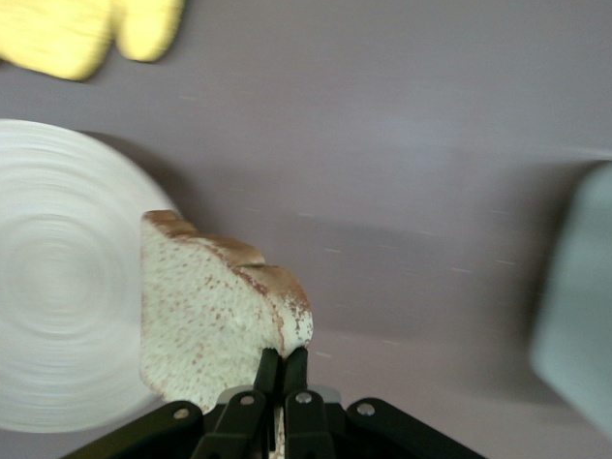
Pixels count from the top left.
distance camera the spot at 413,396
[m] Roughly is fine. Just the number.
0.42
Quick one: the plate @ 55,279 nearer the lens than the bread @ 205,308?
No
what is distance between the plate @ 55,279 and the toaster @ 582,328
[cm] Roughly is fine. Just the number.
51
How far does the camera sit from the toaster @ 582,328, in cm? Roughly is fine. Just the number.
34
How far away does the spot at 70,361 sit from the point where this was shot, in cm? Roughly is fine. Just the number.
39
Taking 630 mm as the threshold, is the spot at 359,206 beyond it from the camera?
No
